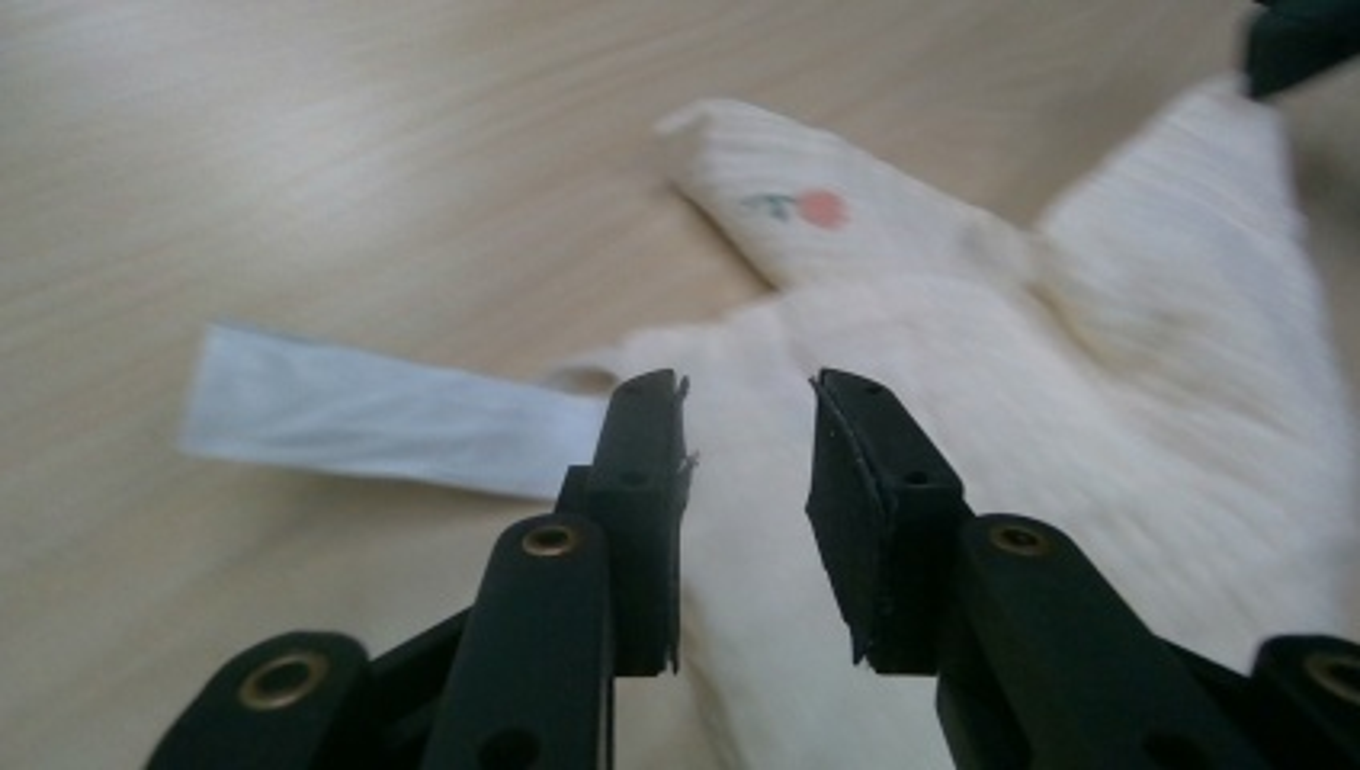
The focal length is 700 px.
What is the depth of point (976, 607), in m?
0.066
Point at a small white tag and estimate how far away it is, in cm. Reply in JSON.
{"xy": [299, 405], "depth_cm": 15.4}
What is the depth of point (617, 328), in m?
0.198
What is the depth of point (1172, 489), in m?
0.185
